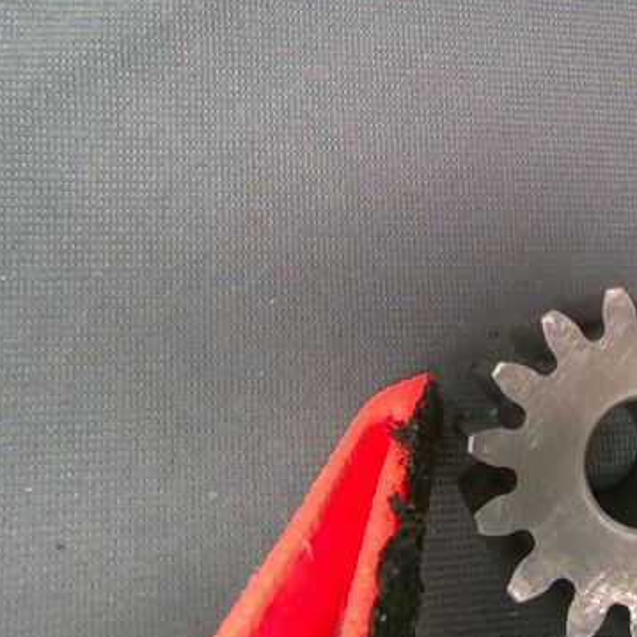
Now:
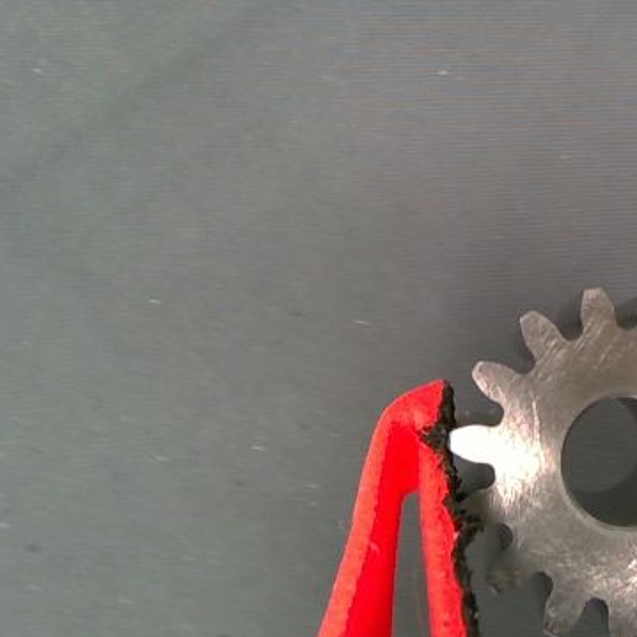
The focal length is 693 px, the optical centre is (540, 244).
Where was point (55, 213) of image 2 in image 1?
[77, 130]
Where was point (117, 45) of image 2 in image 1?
out of view
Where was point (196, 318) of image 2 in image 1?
[302, 315]
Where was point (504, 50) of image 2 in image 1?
out of view
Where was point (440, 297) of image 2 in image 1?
out of view
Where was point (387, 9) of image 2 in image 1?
out of view
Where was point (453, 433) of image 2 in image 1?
on the gripper
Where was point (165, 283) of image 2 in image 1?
[255, 254]
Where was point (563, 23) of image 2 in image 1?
out of view
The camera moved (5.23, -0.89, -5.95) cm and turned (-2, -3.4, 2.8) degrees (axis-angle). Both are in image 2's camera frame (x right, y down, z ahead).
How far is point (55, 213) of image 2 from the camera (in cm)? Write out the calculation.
Same point in image 1: (77, 130)
Lens distortion: too large to triangulate
Depth ≈ 15.7 cm
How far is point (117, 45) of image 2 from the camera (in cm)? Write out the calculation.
Same point in image 1: out of view, so can't triangulate
Depth ≈ 16.3 cm
